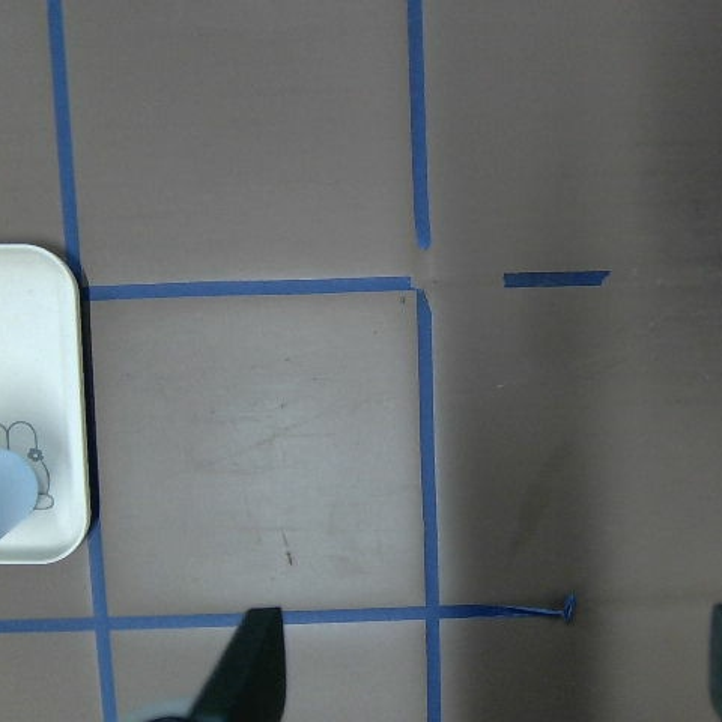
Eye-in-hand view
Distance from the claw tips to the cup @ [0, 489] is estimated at 41.0 centimetres.
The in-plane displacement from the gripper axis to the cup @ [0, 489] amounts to 29.7 centimetres left and 5.2 centimetres down.
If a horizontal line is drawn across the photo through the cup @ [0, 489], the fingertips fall below it.
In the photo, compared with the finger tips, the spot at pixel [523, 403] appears higher.
